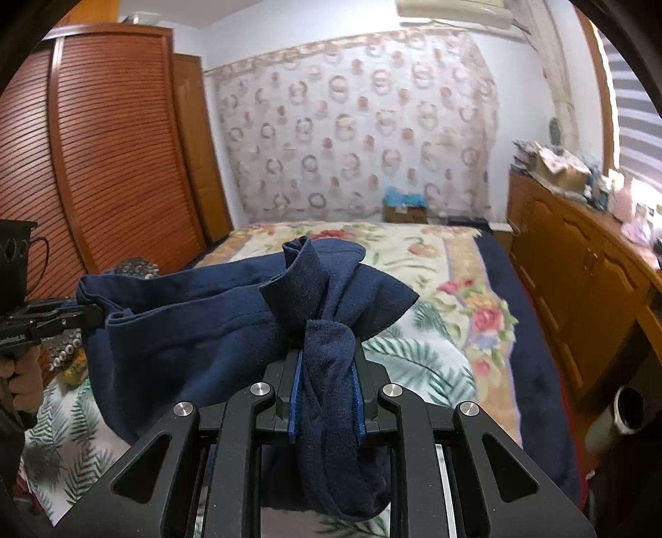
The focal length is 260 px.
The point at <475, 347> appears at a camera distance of 56 cm.
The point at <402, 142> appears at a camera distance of 164 cm.
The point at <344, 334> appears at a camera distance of 10 cm.
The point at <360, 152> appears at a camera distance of 177 cm.
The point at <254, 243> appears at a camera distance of 129 cm.
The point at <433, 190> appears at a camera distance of 174 cm.
